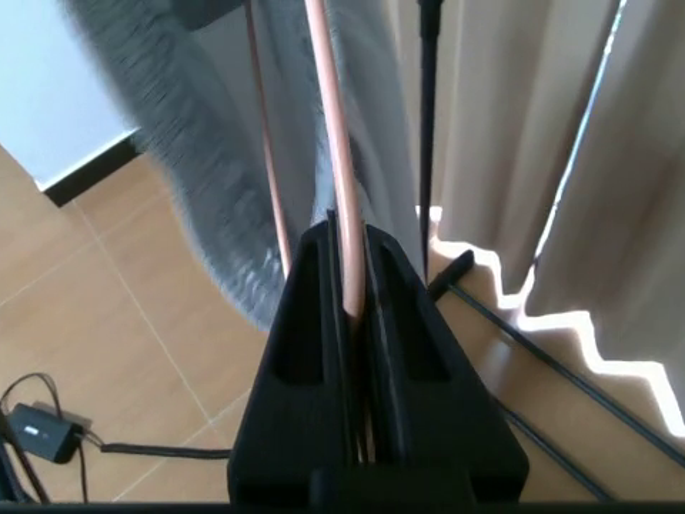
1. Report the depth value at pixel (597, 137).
Somewhere near 64.0 cm.
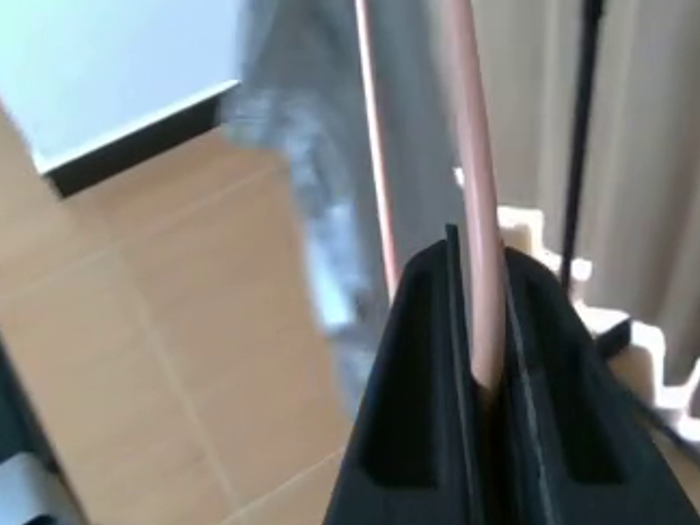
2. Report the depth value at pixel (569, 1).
Somewhere near 88.1 cm.
